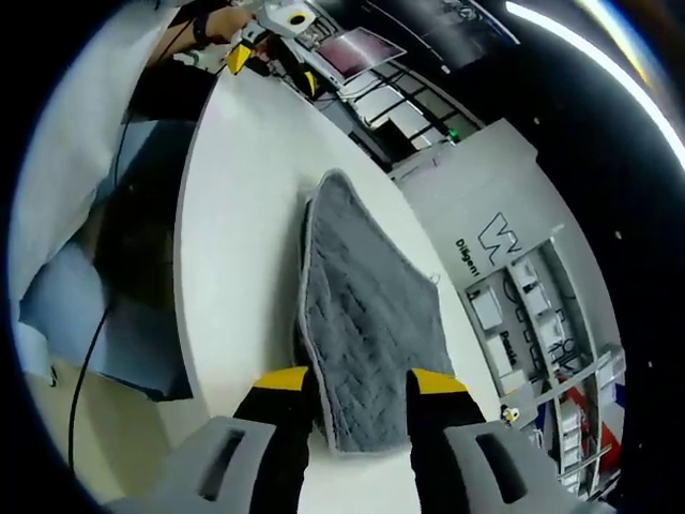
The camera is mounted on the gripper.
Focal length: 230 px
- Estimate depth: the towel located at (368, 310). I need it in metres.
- 0.212 metres
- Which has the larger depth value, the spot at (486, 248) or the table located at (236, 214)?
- the spot at (486, 248)
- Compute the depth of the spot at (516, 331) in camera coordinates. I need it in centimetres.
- 214.8 centimetres
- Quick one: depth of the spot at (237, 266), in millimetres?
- 140 millimetres
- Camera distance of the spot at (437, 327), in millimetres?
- 403 millimetres
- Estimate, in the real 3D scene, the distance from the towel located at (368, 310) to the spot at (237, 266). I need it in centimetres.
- 12.5 centimetres
